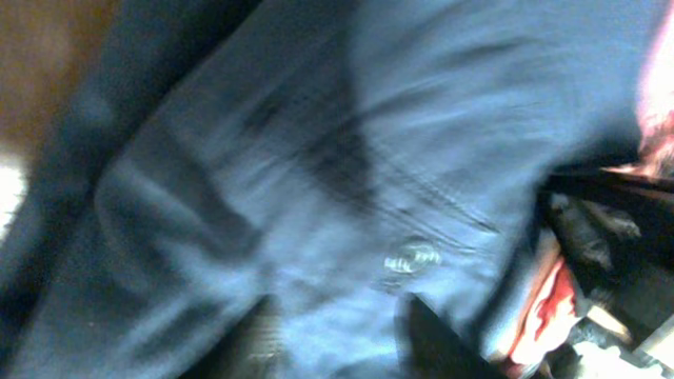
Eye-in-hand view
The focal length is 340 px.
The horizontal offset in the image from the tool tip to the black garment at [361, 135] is 0.010m to the right.
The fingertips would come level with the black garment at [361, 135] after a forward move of 0.072m.
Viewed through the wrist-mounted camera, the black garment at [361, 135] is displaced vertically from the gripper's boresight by 0.029m up.
